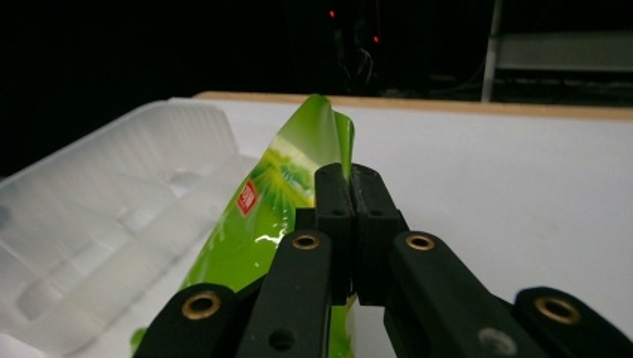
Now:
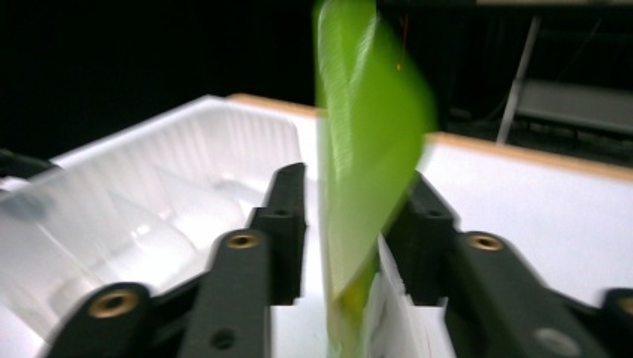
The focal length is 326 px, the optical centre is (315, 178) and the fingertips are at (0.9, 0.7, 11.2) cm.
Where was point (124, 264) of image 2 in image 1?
[87, 263]
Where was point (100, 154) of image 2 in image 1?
[46, 165]
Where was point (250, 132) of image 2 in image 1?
[189, 124]
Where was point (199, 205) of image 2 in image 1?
[155, 201]
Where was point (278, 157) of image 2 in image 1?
[217, 144]
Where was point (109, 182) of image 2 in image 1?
[62, 191]
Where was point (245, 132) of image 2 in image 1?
[186, 124]
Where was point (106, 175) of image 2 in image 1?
[57, 184]
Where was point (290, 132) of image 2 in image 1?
[220, 117]
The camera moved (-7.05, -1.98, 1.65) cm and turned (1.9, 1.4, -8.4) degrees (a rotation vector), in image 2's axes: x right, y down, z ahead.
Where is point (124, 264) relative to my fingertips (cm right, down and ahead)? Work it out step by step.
Same point in image 1: (87, 263)
Lens distortion: small
Without the rotation = (87, 263) rotated by (-1.9, -1.4, 8.4) degrees = (62, 240)
Disparity in x = 62 - 124 = -62 px
Pixels from centre = 62 - 315 = -253 px
Depth = (focal length · move right - pixels from centre · move ahead) / disparity = (326 · (-7.05) - (-253) · 1.65) / (-62) = (-2298.3 - (-417.45)) / (-62) = -1880.85 / (-62) = 30.3 cm
Right of the camera ≈ -18.0 cm
Down from the camera ≈ 8.1 cm
Offset = (right, down, depth) - fingertips = (-18.0, 8.1, 30.3) - (0.9, 0.7, 11.2) = (-18.9, 7.4, 19.1) cm
Between the fingers? no
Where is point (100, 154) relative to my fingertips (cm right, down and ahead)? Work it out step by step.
Same point in image 1: (46, 165)
Lens distortion: small
Without the rotation = (46, 165) rotated by (-1.9, -1.4, 8.4) degrees = (37, 135)
Disparity in x = 37 - 100 = -63 px
Pixels from centre = 37 - 315 = -278 px
Depth = (focal length · move right - pixels from centre · move ahead) / disparity = (326 · (-7.05) - (-278) · 1.65) / (-63) = (-2298.3 - (-458.7)) / (-63) = -1839.6 / (-63) = 29.2 cm
Right of the camera ≈ -19.5 cm
Down from the camera ≈ -2.2 cm
Offset = (right, down, depth) - fingertips = (-19.5, -2.2, 29.2) - (0.9, 0.7, 11.2) = (-20.4, -2.9, 18.0) cm
Between the fingers? no
